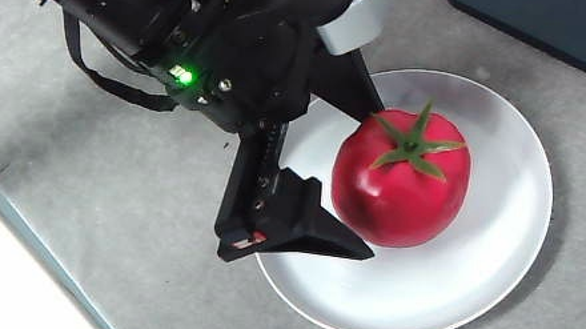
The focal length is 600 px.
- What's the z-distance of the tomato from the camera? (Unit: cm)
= 30.5
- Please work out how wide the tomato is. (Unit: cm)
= 7.2
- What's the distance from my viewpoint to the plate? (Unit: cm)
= 35.5
